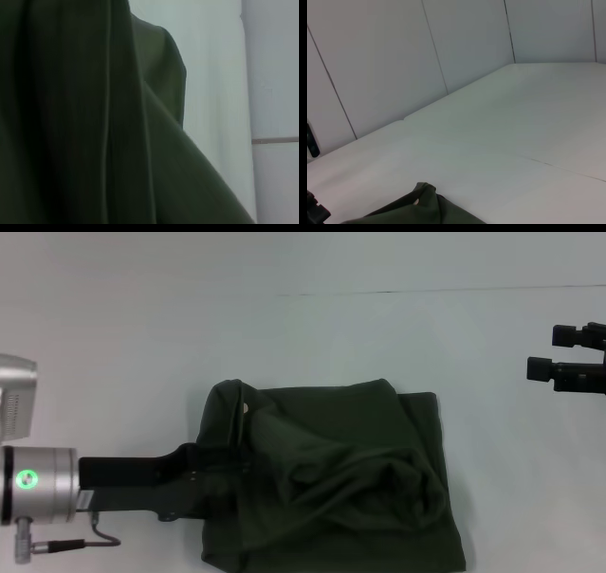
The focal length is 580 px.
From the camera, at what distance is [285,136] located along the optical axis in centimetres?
77.1

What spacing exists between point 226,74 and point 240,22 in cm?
14.4

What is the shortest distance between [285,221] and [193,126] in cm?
29.4

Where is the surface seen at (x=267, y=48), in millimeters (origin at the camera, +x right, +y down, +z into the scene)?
(157, -86, 796)

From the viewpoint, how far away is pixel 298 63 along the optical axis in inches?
30.68

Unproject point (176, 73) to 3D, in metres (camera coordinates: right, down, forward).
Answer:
(0.019, -0.027, 0.417)

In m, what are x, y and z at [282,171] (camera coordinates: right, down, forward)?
(0.167, 0.076, 0.765)

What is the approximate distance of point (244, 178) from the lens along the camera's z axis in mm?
713

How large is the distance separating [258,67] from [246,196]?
0.182m

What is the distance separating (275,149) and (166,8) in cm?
35.9

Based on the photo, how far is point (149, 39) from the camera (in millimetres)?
376

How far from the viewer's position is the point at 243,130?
73.5cm

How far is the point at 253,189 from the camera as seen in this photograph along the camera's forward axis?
2.495 feet

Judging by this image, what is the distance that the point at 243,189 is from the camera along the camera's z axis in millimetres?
702

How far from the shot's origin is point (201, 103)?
0.554 meters

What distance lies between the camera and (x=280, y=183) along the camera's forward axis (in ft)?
2.506

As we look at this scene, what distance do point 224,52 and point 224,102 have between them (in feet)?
0.202
